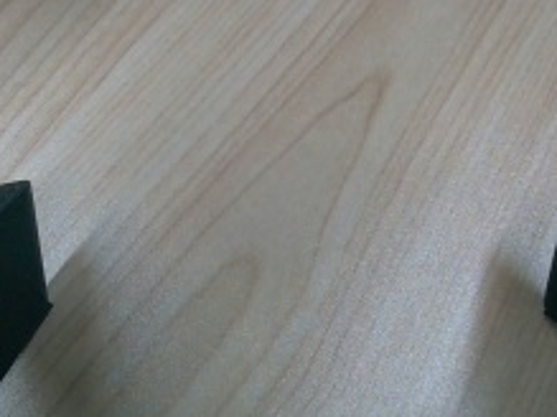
camera depth of the surface at <158, 47>	12 cm
viewer distance to the surface at <481, 136>	11 cm
real distance the surface at <316, 105> to the surface at <481, 136>	3 cm
